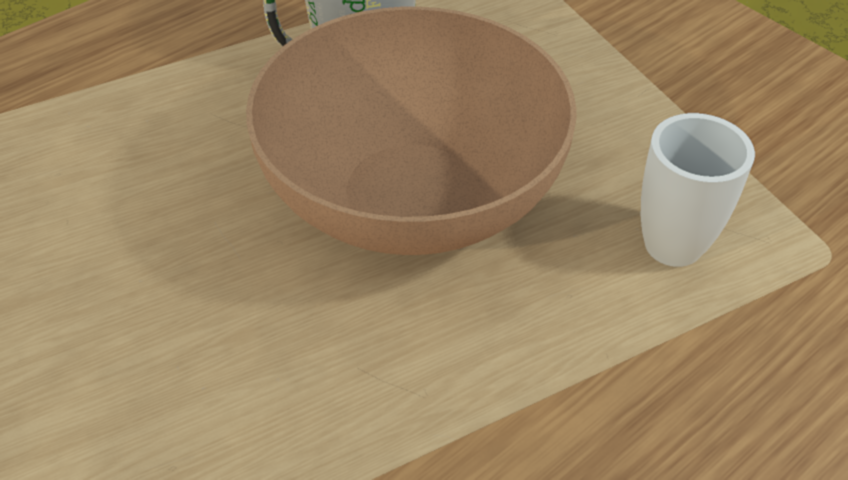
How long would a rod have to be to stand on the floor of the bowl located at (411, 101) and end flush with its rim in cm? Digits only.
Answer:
8.4
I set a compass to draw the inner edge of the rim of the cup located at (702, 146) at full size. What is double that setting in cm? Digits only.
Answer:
5.5
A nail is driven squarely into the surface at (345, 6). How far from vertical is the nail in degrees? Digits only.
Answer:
87
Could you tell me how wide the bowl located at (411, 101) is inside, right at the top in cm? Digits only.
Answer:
21.6
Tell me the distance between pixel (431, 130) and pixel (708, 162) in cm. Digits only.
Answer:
21.4
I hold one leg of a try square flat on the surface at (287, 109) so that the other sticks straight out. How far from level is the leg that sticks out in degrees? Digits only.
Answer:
30
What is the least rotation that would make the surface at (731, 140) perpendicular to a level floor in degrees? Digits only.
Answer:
0
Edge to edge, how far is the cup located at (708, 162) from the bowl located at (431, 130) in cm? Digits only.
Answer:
5.0
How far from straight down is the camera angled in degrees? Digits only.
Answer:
42
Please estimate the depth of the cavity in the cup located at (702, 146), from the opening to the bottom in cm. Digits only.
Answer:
8.7
